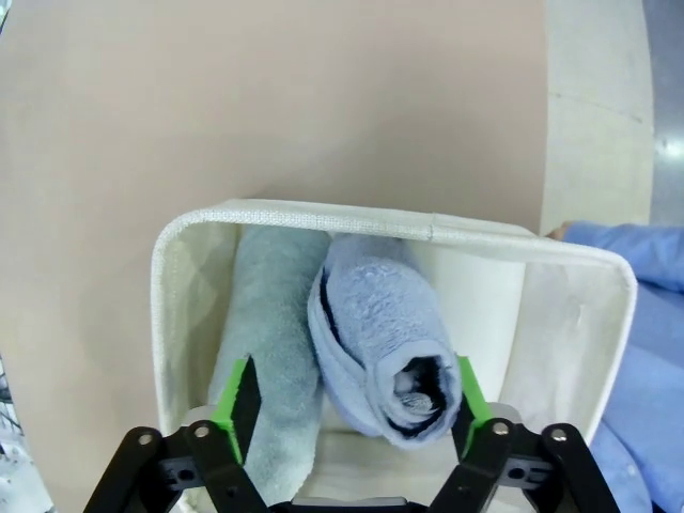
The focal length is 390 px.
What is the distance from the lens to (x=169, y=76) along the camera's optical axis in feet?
0.96

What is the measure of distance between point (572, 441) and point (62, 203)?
42.2 cm

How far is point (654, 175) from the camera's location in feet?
3.89

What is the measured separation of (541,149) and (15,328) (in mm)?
594

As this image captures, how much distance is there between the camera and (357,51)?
0.966 ft

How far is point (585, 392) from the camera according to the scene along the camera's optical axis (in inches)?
8.97

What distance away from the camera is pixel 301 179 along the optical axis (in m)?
0.32

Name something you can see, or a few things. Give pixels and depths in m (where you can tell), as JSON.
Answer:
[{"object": "blue cone towel", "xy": [374, 343]}, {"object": "mint cone towel", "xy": [267, 331], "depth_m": 0.236}]

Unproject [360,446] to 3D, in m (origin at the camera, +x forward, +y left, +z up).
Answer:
(0.334, -0.017, -0.168)

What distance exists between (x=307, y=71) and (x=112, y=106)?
0.18m

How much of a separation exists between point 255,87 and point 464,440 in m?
0.30

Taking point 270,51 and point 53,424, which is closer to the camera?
point 270,51

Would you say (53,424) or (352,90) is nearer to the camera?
(352,90)

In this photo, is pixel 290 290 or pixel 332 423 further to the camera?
pixel 332 423

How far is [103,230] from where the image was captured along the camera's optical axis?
31.8cm

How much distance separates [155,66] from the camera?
0.29m

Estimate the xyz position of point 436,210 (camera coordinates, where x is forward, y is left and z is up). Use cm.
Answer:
(32.3, -8.0, 4.7)

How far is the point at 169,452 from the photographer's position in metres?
0.09
